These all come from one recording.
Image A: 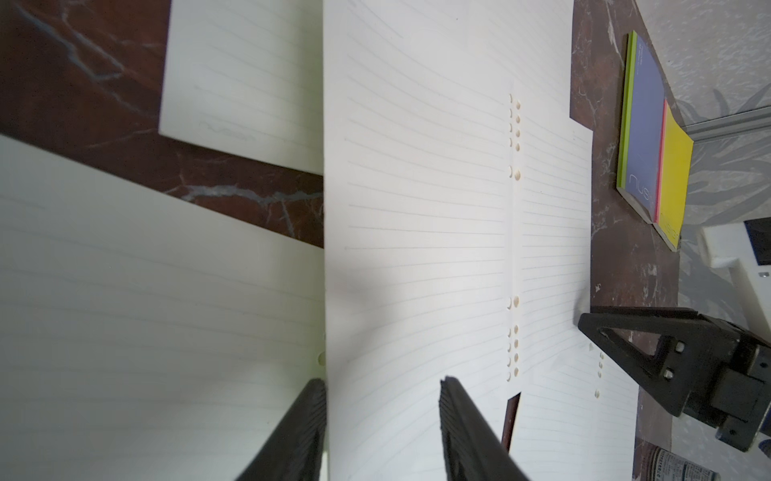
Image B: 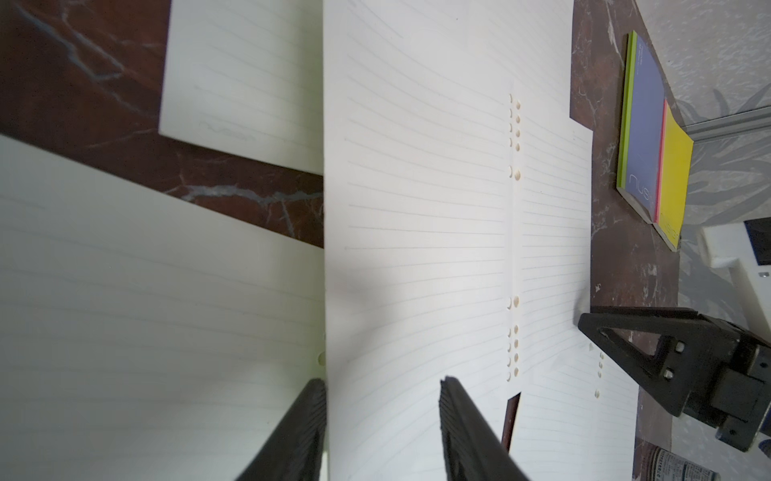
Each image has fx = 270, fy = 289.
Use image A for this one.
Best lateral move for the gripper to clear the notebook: right.
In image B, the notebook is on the left.
